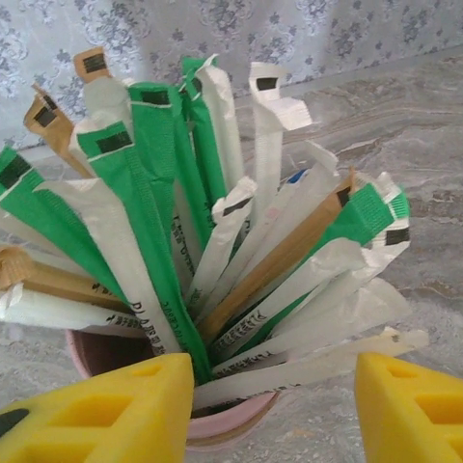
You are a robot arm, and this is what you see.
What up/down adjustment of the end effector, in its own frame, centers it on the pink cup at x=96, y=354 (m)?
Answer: down by 0.05 metres
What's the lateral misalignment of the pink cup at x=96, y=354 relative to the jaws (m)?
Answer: left by 0.08 metres
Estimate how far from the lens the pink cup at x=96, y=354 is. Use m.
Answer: 0.16 metres
